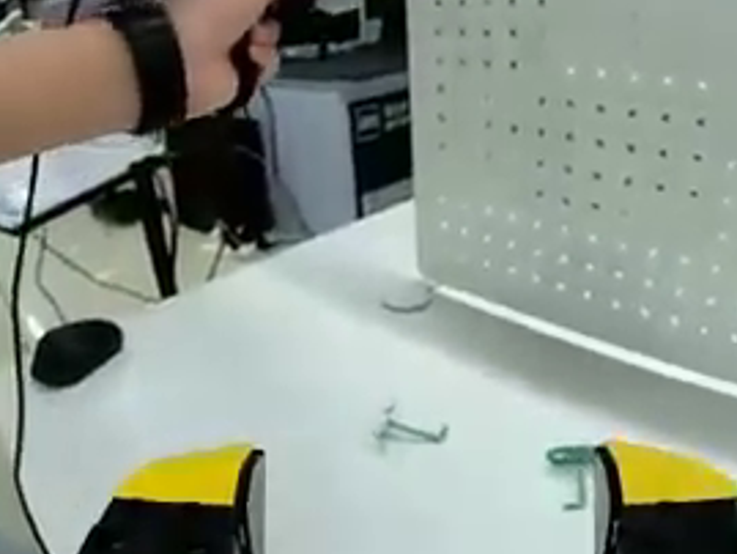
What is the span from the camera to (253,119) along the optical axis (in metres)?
2.624

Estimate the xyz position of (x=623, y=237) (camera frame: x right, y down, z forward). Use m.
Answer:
(0.193, -0.026, 0.411)

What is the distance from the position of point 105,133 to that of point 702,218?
1.236 ft

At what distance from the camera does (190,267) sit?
2543 millimetres

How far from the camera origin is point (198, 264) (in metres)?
2.556

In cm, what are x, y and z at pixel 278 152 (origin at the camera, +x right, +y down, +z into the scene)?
(-42.6, -56.9, 263.1)

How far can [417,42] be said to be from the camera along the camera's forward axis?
48.8 centimetres

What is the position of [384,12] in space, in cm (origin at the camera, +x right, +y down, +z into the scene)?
(9.3, -185.8, 379.1)

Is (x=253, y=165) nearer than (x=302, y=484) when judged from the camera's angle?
No

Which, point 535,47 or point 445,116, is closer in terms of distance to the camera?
point 535,47

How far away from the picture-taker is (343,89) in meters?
2.238

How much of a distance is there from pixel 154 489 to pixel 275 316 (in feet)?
1.564

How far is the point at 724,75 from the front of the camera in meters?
0.307

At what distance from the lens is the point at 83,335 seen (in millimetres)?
499

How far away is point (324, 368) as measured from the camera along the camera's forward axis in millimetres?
483

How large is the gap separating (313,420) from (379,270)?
10.12 inches

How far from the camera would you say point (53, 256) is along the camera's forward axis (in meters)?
2.710

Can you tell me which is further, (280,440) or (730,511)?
(280,440)

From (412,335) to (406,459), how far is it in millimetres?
157

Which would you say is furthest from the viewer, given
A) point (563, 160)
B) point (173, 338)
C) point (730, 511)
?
point (173, 338)

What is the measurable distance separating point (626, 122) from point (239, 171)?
2.466 m

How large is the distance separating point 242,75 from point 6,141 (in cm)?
13.8

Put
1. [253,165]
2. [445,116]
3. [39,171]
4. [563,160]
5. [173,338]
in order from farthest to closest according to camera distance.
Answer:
[253,165], [39,171], [173,338], [445,116], [563,160]
